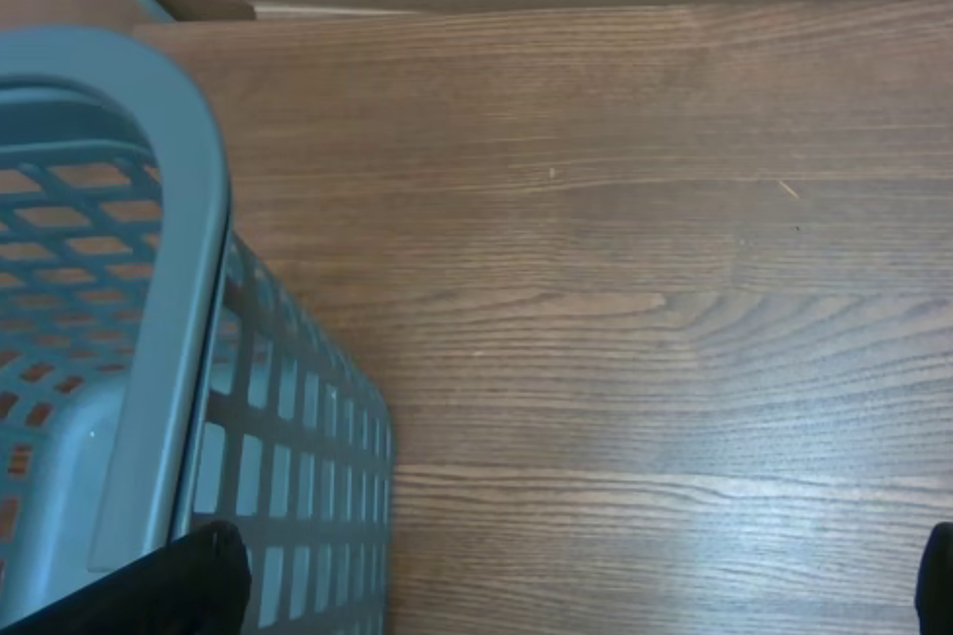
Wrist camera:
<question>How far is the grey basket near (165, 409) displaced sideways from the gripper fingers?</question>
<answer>Left by 0.096 meters.</answer>
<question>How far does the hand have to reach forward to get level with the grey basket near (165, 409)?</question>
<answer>0.055 meters.</answer>
